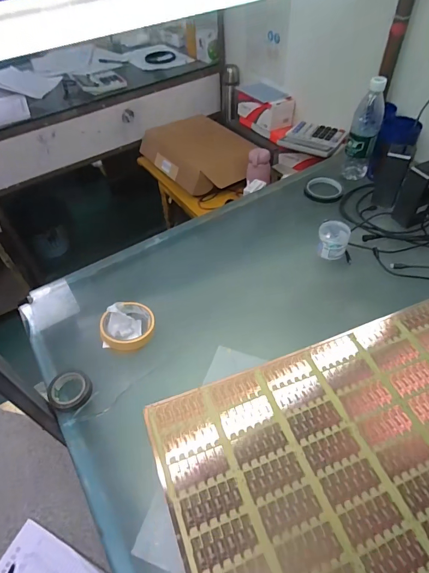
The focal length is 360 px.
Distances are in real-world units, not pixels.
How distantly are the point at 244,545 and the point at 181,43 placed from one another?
167.4 centimetres

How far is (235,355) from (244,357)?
0.048 feet

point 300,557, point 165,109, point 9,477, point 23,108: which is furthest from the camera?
point 165,109

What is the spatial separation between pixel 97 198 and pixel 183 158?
0.923 metres

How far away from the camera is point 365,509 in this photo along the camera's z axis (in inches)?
17.20

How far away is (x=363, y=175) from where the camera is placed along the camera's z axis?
2.844 ft

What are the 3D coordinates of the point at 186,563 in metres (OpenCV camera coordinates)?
(-0.032, 0.312, 0.402)

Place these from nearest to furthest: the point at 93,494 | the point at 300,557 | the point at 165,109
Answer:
the point at 300,557 < the point at 93,494 < the point at 165,109

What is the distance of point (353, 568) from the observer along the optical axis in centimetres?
39.9

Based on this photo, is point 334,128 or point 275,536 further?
point 334,128

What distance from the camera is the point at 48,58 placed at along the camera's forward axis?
1.419m

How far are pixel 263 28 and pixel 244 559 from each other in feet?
4.341

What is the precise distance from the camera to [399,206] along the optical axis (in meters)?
0.749

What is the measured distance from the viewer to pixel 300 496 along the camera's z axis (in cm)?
44.7

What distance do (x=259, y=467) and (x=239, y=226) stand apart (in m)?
0.495

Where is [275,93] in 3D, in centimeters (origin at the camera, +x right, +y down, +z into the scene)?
(20.1, -63.9, 117.8)

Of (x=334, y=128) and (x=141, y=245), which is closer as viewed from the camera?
(x=141, y=245)

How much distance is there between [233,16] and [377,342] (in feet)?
3.871

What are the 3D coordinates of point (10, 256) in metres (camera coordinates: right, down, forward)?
(-0.741, -0.110, 1.294)

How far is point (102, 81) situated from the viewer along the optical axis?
120.2 centimetres

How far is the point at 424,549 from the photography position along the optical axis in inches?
16.09

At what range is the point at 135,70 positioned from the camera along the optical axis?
1346 mm

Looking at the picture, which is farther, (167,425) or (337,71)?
(337,71)
